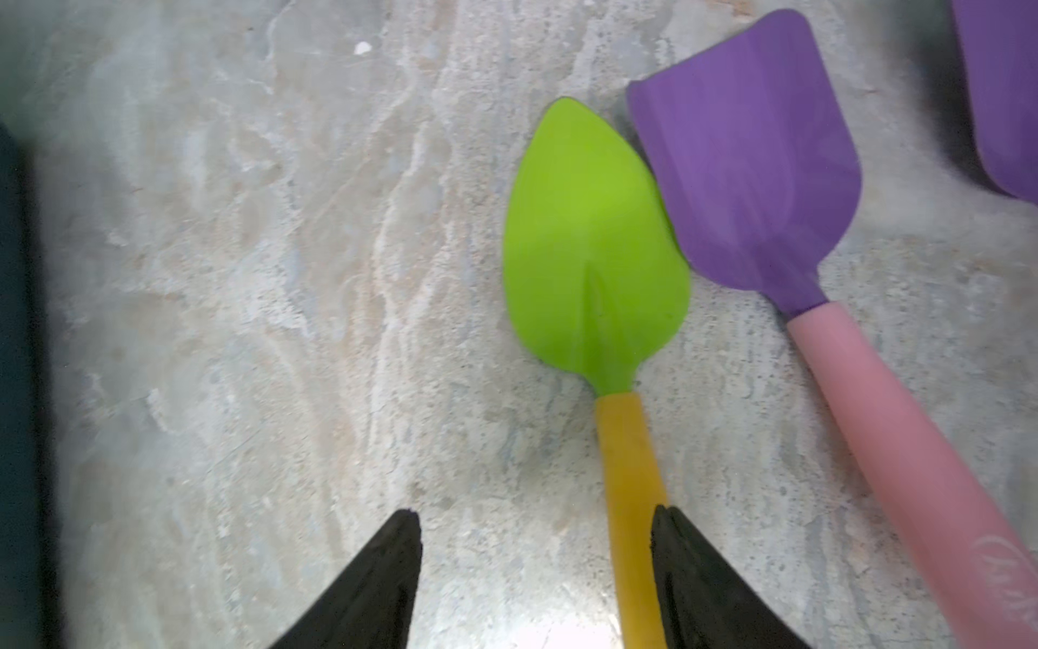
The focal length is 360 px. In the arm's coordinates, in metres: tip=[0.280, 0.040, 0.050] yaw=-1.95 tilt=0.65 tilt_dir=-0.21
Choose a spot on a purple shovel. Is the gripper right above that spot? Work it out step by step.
Purple shovel: pixel (737, 118)
Going straight down, the gripper lands at: (542, 486)
Gap right in the picture ≈ 0.073 m
Gap up in the picture ≈ 0.127 m
Picture right, in the arm's axes = (cos(yaw), sin(yaw)) = (cos(-1.95), sin(-1.95)) = (-0.370, -0.929)
Picture up, in the arm's axes = (-sin(yaw), cos(yaw)) = (0.929, -0.370)
Move = gap right * picture right + gap up * picture up = 0.073 * (-0.370, -0.929) + 0.127 * (0.929, -0.370) = (0.091, -0.115) m
Target = tip + move = (0.280, 0.040) + (0.091, -0.115) = (0.371, -0.075) m
Distance to move = sqrt(0.091^2 + (-0.115)^2) = 0.147 m
Lined up (within 0.02 m)? 0.147 >= 0.02, so no
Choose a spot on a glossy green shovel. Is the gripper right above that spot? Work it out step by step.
Glossy green shovel: pixel (596, 269)
Going straight down, the gripper lands at: (542, 486)
Gap right in the picture ≈ 0.022 m
Gap up in the picture ≈ 0.078 m
Picture right, in the arm's axes = (cos(yaw), sin(yaw)) = (cos(-1.95), sin(-1.95)) = (-0.370, -0.929)
Picture up, in the arm's axes = (-sin(yaw), cos(yaw)) = (0.929, -0.370)
Move = gap right * picture right + gap up * picture up = 0.022 * (-0.370, -0.929) + 0.078 * (0.929, -0.370) = (0.064, -0.049) m
Target = tip + move = (0.280, 0.040) + (0.064, -0.049) = (0.344, -0.009) m
Distance to move = sqrt(0.064^2 + (-0.049)^2) = 0.081 m
Lined up (within 0.02 m)? 0.081 >= 0.02, so no
